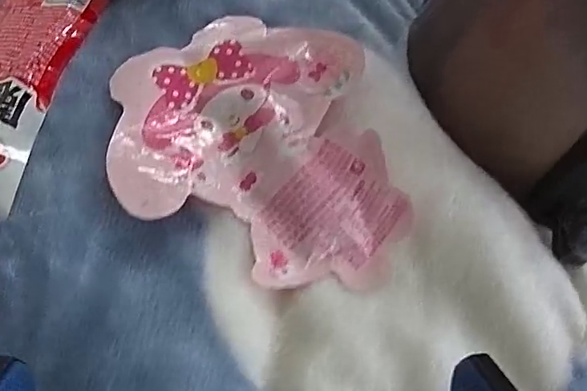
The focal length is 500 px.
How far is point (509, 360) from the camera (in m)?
0.145
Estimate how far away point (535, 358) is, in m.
0.144
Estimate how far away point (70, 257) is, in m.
0.156
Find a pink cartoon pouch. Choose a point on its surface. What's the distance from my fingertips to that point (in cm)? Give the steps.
Where the fingertips would meet: at (247, 351), depth ~ 12.9 cm
Pink cartoon pouch: at (220, 117), depth ~ 18.1 cm
Forward = object depth - fingertip depth = 18.1 - 12.9 = 5.2 cm
Right of the fingertips ~ -1.0 cm
Down from the fingertips ~ -7.3 cm
Distance = sqrt(forward**2 + right**2 + down**2) = sqrt(5.2**2 + (-1.0)**2 + (-7.3)**2) = 9.0 cm
